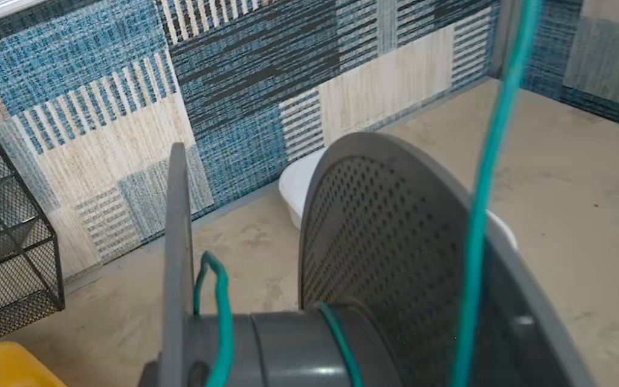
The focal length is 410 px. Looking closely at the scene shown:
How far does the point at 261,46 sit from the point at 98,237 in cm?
35.9

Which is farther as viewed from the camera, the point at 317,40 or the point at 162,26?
the point at 317,40

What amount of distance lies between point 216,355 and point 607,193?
2.044ft

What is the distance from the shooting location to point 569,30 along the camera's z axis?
29.70 inches

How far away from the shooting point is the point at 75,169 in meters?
0.49

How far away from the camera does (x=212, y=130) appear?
588 millimetres

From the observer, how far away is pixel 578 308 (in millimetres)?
506

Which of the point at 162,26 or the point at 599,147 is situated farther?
the point at 599,147

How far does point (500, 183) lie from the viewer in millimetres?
633

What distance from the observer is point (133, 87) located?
0.49m

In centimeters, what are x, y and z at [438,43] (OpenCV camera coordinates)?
(20.0, -23.7, 75.3)

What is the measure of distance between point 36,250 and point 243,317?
500mm

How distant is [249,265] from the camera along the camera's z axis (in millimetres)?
552

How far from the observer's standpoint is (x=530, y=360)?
86mm

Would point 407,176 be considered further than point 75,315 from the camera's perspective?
No

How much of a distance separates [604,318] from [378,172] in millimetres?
456

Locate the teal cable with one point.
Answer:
[495,119]

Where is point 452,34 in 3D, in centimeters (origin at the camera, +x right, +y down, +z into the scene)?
(22.2, -25.1, 75.9)
